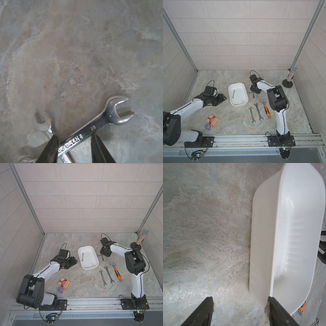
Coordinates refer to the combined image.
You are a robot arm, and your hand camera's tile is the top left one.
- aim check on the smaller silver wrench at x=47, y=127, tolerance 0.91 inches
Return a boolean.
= False
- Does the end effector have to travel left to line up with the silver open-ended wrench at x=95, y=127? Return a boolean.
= False
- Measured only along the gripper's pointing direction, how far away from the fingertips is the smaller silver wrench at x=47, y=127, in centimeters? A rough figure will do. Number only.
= 1
